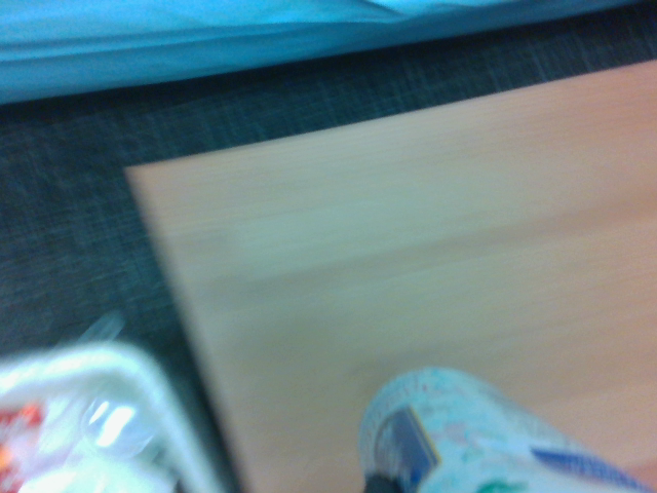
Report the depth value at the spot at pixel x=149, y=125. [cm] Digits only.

58.9

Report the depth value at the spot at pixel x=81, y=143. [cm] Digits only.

57.6

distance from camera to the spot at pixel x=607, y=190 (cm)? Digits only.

33.7

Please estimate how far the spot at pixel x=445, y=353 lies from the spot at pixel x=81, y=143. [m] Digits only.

0.414

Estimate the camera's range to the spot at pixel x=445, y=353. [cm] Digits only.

31.5

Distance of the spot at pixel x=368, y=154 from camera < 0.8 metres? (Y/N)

Y

